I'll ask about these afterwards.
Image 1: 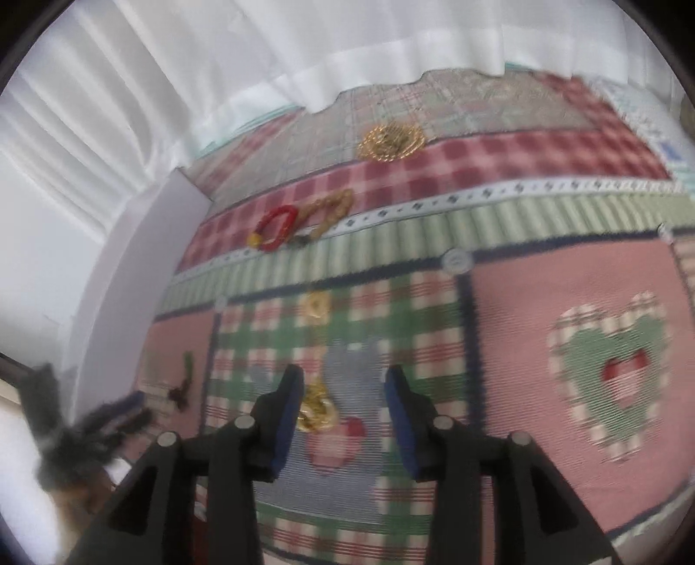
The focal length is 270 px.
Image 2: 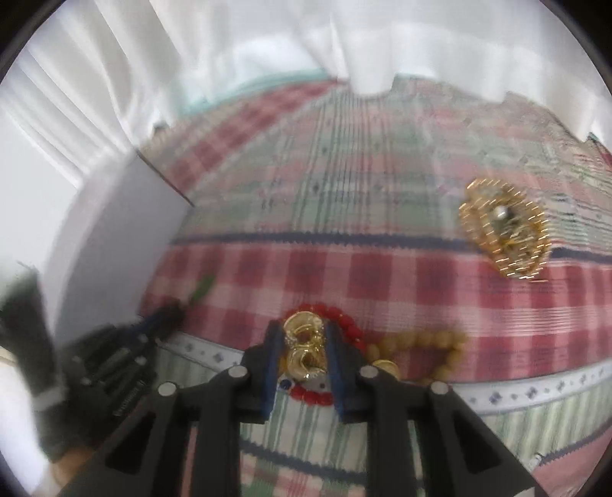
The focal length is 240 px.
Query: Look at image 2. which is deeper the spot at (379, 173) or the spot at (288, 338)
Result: Looking at the spot at (379, 173) and the spot at (288, 338), the one further back is the spot at (379, 173).
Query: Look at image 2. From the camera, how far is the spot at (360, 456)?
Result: The image puts the spot at (360, 456) at a depth of 10.3 centimeters.
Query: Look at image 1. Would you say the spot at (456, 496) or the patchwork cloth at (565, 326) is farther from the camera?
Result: Comparing how far the spot at (456, 496) and the patchwork cloth at (565, 326) are from the camera, the farther is the patchwork cloth at (565, 326).
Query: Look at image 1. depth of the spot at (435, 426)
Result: Looking through the camera, the spot at (435, 426) is about 7.3 centimeters away.
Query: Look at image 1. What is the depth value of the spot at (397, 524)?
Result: The spot at (397, 524) appears at a camera distance of 12.4 centimeters.
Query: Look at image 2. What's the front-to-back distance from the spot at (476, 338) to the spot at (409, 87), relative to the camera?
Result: From the camera, the spot at (409, 87) is more distant than the spot at (476, 338) by 10.2 centimeters.
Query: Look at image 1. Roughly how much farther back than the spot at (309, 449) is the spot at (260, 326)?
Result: The depth gap between the spot at (309, 449) and the farther spot at (260, 326) is 6.7 centimeters.
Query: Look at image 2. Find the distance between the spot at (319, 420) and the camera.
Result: The scene depth at the spot at (319, 420) is 12.2 centimeters.
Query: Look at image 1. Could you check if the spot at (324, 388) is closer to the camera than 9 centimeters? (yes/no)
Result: No
